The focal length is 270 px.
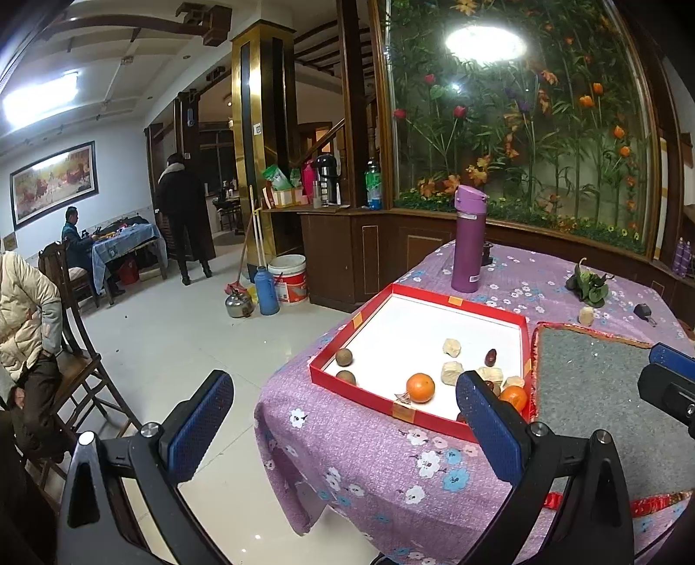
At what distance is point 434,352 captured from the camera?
357 mm

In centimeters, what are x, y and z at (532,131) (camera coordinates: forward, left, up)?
(100.2, -103.6, 89.8)

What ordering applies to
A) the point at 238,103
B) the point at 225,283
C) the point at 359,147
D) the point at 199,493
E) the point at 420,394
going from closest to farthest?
the point at 420,394
the point at 199,493
the point at 359,147
the point at 238,103
the point at 225,283

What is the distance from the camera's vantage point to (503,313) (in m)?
0.40

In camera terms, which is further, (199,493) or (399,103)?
(399,103)

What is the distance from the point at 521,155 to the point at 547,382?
141.4 centimetres

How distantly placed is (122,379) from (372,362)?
1.93m

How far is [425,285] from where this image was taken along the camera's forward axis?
1.850 feet

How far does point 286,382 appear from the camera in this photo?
0.33m

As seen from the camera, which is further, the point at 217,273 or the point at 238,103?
the point at 217,273

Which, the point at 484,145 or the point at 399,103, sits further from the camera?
the point at 399,103

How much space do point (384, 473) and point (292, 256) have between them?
6.783ft

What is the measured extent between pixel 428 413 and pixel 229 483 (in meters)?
1.03

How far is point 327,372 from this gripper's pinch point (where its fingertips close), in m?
0.21

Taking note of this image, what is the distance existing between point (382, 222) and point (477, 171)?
68.4 centimetres

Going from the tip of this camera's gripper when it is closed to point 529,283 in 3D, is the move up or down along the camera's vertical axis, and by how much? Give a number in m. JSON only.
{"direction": "up", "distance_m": 0.061}

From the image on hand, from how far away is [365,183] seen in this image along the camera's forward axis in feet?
5.64

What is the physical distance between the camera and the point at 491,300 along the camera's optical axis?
0.50 meters

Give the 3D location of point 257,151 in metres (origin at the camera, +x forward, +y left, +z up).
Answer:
(1.887, 0.711, 1.164)

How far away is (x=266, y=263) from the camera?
226.2 cm

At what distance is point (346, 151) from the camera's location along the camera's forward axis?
1.60m

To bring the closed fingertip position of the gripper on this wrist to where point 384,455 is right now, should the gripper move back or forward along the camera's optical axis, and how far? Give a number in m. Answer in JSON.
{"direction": "forward", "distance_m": 0.097}

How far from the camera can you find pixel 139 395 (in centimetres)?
120.7

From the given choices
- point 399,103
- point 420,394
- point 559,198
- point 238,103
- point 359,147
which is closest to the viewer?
point 420,394

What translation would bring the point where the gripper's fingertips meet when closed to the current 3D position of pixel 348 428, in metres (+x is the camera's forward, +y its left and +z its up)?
(0.131, -0.004, -0.108)

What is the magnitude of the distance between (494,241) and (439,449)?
1420mm

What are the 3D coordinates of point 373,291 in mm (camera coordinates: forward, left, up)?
(1874, -202, 19)
